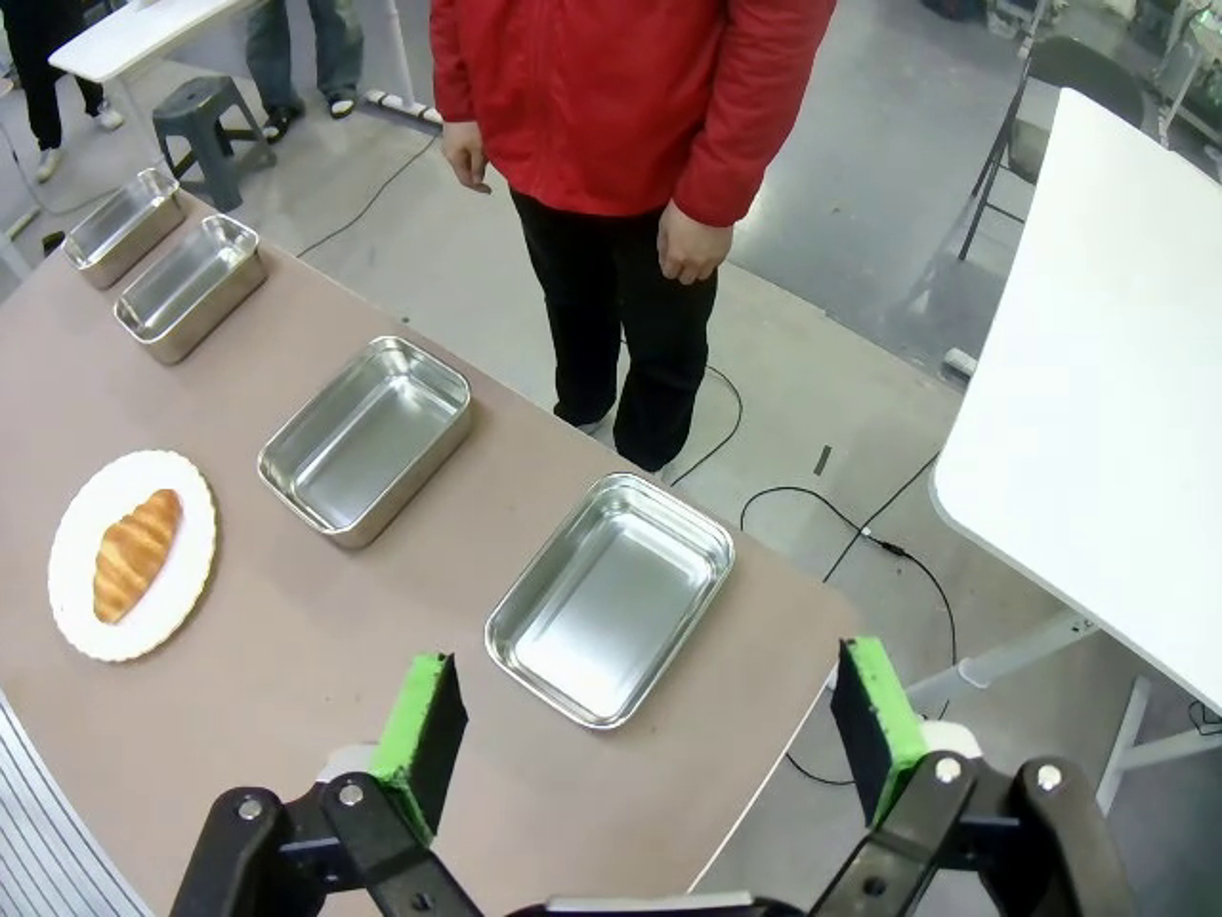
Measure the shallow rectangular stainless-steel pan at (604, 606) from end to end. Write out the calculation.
Physical size ≈ 18.9 cm
Opposite edges: (539, 694), (682, 503)
Size in the image = √((682 - 539)² + (694 - 503)²) = 239 px
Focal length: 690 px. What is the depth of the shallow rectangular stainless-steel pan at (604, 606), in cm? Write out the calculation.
Depth = focal length × physical size / size in the image = 690 × 18.9 / 239 = 54.6 cm
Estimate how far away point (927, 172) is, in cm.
219.4
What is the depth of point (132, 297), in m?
0.675
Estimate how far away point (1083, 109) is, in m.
1.012
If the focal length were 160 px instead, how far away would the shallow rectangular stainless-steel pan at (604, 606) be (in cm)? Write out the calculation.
Depth = focal length × physical size / size in the image = 160 × 18.9 / 239 = 12.7 cm
